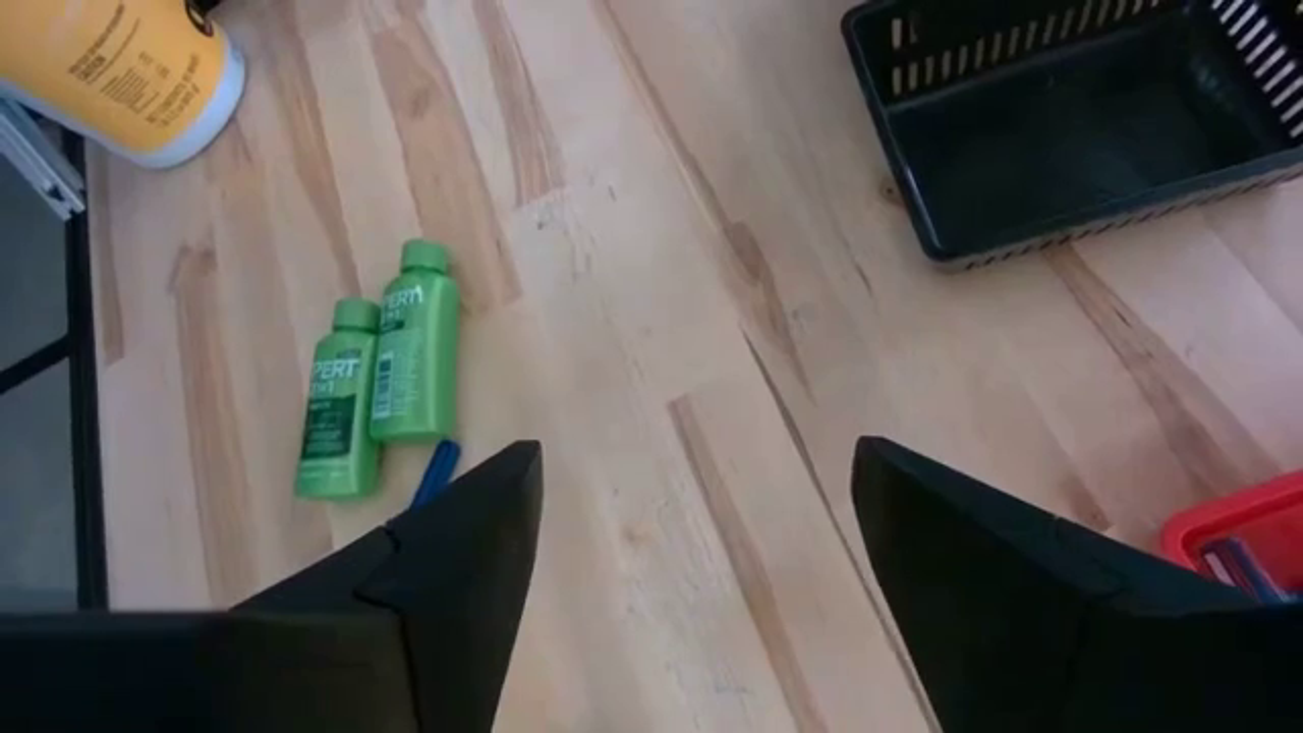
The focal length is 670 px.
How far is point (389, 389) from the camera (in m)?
0.301
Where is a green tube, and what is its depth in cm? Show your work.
Position in the image: (341, 455)
Edge pixels: (333, 497), (362, 300)
Apparent size = √((362 - 333)² + (497 - 300)²) = 199 px
Physical size ≈ 9.6 cm
Depth = focal length × physical size / apparent size = 670 × 9.6 / 199 = 32.3 cm
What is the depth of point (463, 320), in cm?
33.3
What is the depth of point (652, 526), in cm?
27.7
